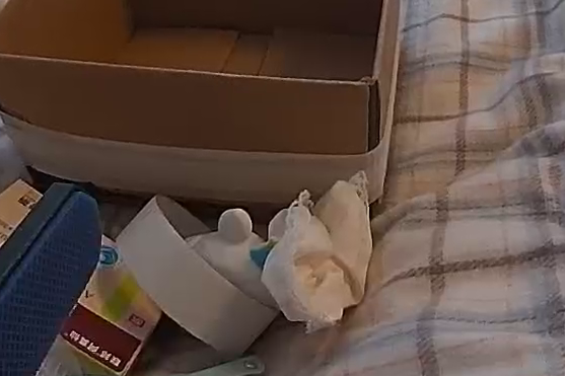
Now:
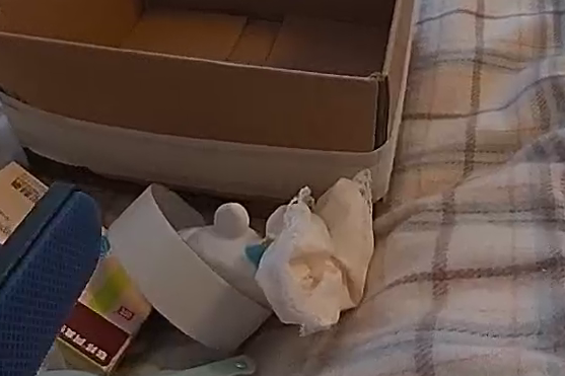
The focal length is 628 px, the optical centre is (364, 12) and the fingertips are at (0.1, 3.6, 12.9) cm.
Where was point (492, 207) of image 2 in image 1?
[484, 202]
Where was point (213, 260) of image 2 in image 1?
[220, 265]
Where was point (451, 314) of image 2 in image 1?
[450, 304]
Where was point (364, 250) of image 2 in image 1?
[363, 249]
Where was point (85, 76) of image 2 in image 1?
[86, 93]
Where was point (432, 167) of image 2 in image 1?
[425, 168]
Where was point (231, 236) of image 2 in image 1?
[235, 241]
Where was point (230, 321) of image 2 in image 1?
[238, 324]
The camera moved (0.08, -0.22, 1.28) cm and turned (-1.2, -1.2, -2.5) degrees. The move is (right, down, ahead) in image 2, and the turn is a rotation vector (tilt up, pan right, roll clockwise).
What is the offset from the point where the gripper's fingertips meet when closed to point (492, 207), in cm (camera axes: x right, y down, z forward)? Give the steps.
Same point in image 1: (484, 202)
Lens distortion: significant, but it mostly cancels in the depth
Without the rotation = (484, 202) rotated by (1.2, 1.2, 2.5) degrees = (489, 194)
Parallax in y = 194 - 207 = -13 px
Pixels from centre = 194 - 12 = 182 px
Depth = (focal length × move down - pixels from centre × move ahead) / parallax = (628 × (-0.22) - 182 × 1.28) / (-13) = (-138.16 - 232.96) / (-13) = -371.12 / (-13) = 28.5 cm
Right of the camera ≈ 6.1 cm
Down from the camera ≈ 9.3 cm
From the fingertips = (right, down, depth) - fingertips = (6.1, 9.3, 28.5) - (0.1, 3.6, 12.9) = (6.0, 5.7, 15.6) cm
Is that point where the fingertips would close? no
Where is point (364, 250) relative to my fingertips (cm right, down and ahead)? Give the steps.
Same point in image 1: (363, 249)
Lens distortion: significant, but it mostly cancels in the depth
Without the rotation = (363, 249) rotated by (1.2, 1.2, 2.5) degrees = (366, 234)
Parallax in y = 234 - 250 = -16 px
Pixels from centre = 234 - 12 = 222 px
Depth = (focal length × move down - pixels from centre × move ahead) / parallax = (628 × (-0.22) - 222 × 1.28) / (-16) = (-138.16 - 284.16) / (-16) = -422.32 / (-16) = 26.4 cm
Right of the camera ≈ 0.0 cm
Down from the camera ≈ 10.6 cm
From the fingertips = (right, down, depth) - fingertips = (0.0, 10.6, 26.4) - (0.1, 3.6, 12.9) = (-0.1, 7.0, 13.5) cm
Is that point where the fingertips would close? no
